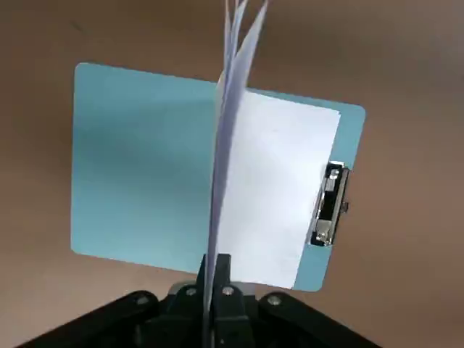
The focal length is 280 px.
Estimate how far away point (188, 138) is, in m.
0.306
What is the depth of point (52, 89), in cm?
30.1
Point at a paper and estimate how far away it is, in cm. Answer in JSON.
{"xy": [283, 141], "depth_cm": 30.1}
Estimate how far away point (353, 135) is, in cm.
29.9
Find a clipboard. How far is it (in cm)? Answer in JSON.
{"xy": [110, 93], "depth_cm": 29.8}
